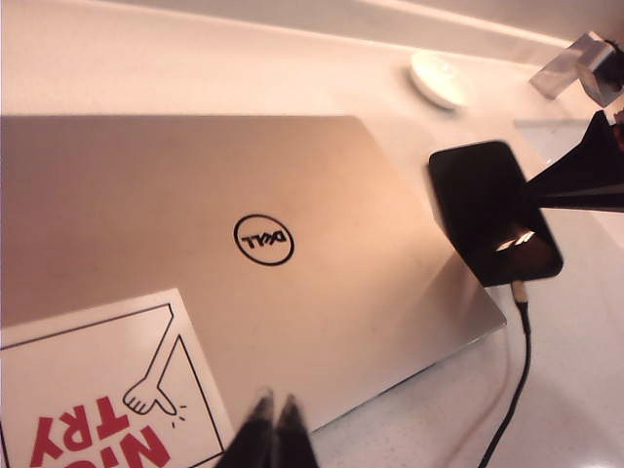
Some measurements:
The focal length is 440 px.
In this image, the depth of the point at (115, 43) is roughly 36.4 centimetres.
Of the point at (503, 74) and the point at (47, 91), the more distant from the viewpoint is the point at (503, 74).
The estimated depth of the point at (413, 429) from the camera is 27.1 centimetres.
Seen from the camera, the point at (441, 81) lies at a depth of 59.7 centimetres.
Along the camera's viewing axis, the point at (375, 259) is 31.4 centimetres out.
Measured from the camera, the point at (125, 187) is 25.8 centimetres away.
